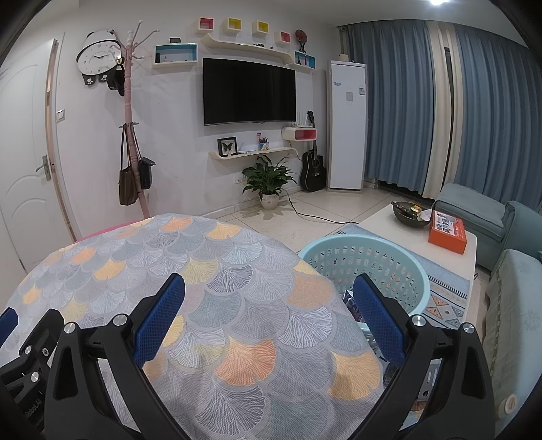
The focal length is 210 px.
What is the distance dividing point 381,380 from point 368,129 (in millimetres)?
2908

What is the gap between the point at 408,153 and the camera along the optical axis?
212.6 centimetres

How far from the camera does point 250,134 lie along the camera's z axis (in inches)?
76.67

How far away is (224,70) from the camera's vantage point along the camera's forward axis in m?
1.451

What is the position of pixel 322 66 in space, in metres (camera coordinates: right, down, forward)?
(0.686, -2.052, 2.165)

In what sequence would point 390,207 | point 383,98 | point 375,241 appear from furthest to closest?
1. point 383,98
2. point 390,207
3. point 375,241

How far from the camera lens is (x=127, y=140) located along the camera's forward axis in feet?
3.545

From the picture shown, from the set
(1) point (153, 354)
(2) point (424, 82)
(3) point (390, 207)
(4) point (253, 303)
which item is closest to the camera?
(1) point (153, 354)

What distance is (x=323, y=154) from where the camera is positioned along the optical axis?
265.4 cm

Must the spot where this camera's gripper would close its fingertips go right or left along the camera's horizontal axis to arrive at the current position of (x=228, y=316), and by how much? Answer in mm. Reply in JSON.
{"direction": "left", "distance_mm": 43}

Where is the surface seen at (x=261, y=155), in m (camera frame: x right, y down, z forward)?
(-0.099, -0.672, 2.095)

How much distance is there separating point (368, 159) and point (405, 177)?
1.877 ft

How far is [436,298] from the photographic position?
0.523 metres

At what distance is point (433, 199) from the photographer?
6.837ft

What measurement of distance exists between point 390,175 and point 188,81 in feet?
8.493

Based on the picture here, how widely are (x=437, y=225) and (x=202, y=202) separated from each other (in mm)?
1841

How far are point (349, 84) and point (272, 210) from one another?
5.915 ft

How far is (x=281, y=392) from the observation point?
0.389 ft

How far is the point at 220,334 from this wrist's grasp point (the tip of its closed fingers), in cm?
9.1

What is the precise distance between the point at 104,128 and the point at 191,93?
0.779 metres

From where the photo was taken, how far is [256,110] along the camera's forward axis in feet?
5.954

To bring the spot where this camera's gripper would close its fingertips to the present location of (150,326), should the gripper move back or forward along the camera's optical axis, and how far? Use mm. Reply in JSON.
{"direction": "back", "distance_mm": 66}

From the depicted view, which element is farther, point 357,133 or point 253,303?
point 357,133

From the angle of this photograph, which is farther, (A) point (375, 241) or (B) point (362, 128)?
(B) point (362, 128)

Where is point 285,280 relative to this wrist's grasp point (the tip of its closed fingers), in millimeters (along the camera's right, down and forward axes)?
(15, 31, 98)

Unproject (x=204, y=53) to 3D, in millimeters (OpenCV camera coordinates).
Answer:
(-583, -1463, 1324)

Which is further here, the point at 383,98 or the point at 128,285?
the point at 383,98
